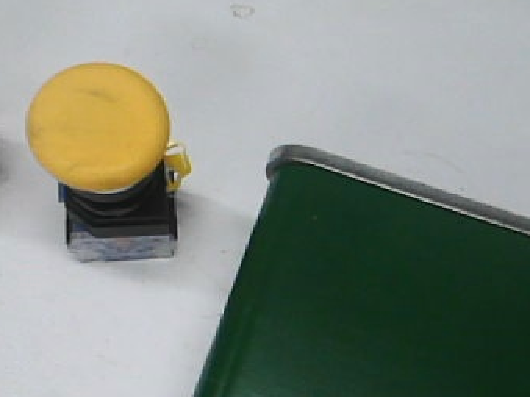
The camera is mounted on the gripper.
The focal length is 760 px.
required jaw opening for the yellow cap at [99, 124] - 1.5 in
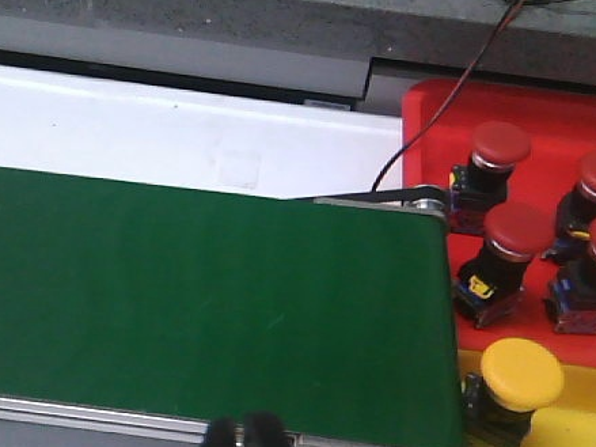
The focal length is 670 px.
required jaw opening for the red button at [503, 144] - 1.4 in
